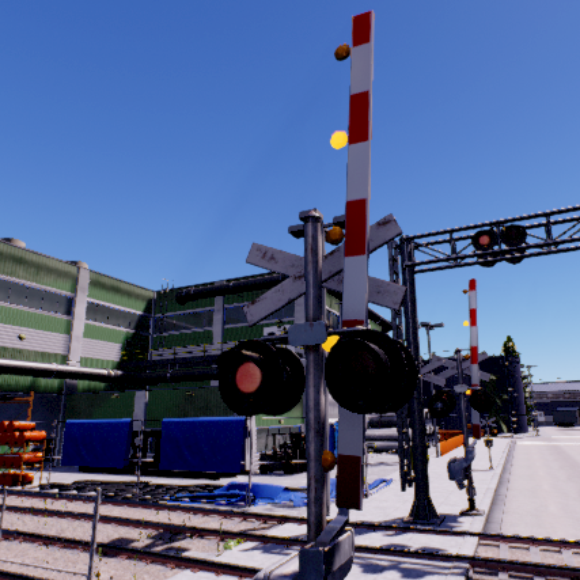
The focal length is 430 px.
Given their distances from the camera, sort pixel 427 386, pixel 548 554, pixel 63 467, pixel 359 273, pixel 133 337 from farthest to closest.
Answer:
pixel 427 386, pixel 133 337, pixel 63 467, pixel 548 554, pixel 359 273

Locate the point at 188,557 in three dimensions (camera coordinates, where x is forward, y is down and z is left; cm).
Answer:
(905, 567, 212)

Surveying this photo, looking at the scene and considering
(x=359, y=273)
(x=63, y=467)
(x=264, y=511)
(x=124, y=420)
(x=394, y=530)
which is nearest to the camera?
(x=359, y=273)

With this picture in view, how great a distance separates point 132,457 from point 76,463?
857 cm

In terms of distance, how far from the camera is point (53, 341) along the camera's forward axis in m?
33.4

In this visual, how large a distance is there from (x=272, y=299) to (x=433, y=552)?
7.61 metres

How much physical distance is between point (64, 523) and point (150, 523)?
2.99 m

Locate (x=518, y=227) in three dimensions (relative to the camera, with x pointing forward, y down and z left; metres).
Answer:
(12.10, -1.77, -6.57)

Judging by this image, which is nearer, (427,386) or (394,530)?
(394,530)

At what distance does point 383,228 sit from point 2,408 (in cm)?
3304

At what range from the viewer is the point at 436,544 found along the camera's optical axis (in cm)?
990

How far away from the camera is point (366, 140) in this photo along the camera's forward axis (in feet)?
15.3

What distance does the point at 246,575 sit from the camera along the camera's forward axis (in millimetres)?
8306

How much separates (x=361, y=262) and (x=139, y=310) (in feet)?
130

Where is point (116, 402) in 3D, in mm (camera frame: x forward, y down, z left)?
(30911, 7949, 11977)

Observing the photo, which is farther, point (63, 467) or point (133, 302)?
point (133, 302)

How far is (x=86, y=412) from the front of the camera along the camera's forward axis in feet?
105

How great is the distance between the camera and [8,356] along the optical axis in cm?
3051

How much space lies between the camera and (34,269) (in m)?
33.1

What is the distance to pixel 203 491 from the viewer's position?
57.7ft

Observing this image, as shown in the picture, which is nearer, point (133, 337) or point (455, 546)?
point (455, 546)

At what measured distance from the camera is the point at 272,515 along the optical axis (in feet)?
42.1

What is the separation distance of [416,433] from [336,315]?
28560 millimetres
